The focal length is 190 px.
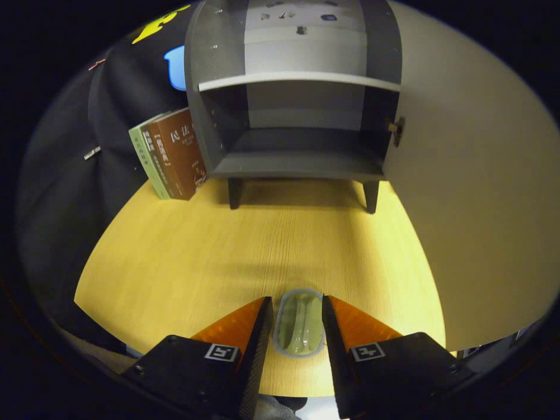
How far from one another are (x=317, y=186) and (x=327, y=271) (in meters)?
0.24

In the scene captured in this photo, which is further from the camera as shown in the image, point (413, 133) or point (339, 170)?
point (339, 170)

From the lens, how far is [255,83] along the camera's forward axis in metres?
0.43

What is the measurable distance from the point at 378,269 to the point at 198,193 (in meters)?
0.46

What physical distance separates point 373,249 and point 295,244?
145mm

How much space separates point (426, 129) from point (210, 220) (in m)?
0.42

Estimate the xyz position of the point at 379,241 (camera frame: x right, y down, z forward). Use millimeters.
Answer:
(188, 67, 329)

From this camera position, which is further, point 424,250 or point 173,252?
point 173,252

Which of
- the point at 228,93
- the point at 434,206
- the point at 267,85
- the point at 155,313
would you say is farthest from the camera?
the point at 267,85

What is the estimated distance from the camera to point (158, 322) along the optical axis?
0.775 feet

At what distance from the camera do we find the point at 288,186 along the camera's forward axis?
1.524 ft

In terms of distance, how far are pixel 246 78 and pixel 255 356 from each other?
0.34m

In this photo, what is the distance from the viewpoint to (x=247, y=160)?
0.36 meters

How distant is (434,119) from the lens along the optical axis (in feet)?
0.47

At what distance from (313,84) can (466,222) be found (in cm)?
51.1

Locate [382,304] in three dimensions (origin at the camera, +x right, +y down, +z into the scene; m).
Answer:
(0.160, 0.173, 0.241)

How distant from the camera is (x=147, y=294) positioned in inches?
10.82

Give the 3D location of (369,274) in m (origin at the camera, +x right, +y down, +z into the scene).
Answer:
(0.149, 0.124, 0.284)

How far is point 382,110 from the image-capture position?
293 mm

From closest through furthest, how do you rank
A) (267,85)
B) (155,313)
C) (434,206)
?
(434,206), (155,313), (267,85)

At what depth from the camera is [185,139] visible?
0.40 meters

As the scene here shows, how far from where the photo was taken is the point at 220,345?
0.219 feet

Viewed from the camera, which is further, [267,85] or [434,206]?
[267,85]
